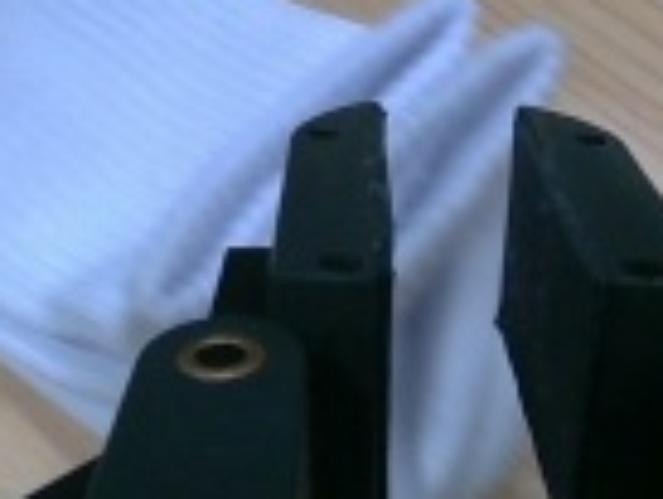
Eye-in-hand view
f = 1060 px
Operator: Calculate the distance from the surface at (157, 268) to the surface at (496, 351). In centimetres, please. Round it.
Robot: I get 6cm.
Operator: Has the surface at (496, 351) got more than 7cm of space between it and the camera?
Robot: Yes.
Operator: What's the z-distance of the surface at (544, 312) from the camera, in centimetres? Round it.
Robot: The camera is 9cm from the surface at (544, 312).
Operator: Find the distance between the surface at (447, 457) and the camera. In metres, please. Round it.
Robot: Roughly 0.14m.
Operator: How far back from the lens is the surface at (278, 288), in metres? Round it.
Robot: 0.08m.
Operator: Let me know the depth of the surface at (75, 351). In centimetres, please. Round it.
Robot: It's 17cm away.
